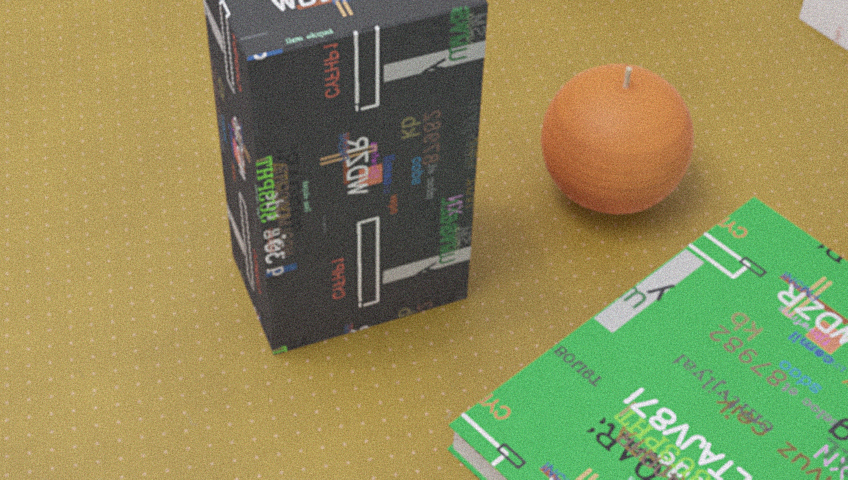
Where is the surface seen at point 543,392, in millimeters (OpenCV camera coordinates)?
(47, 60, 559)

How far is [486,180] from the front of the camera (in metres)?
0.661

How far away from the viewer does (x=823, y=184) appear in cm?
66.4

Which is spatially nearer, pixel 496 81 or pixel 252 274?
pixel 252 274

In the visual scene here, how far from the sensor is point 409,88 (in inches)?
20.01

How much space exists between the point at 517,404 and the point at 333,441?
7.4 cm

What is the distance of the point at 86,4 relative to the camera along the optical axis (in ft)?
2.428

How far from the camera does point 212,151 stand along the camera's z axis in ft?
2.195

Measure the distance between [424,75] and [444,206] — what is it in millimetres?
72

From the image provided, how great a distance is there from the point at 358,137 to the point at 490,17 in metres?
0.245

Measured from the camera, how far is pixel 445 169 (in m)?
0.547

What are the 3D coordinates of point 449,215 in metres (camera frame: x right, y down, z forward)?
(0.010, -0.010, 0.567)

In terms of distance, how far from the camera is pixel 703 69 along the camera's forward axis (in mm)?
717

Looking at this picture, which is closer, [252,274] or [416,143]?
[416,143]

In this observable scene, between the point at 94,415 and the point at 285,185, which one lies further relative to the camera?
the point at 94,415

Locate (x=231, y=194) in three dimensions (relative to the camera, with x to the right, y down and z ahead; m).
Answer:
(-0.078, -0.019, 0.580)

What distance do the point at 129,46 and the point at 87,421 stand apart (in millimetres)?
229

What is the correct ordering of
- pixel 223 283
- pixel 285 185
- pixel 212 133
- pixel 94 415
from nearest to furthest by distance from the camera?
pixel 285 185 < pixel 94 415 < pixel 223 283 < pixel 212 133

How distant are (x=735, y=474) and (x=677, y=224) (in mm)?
145

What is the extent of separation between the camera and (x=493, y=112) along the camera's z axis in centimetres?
69.2

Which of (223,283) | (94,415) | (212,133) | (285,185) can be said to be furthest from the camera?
(212,133)

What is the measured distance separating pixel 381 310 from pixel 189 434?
0.094 meters

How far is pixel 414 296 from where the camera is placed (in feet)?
1.956
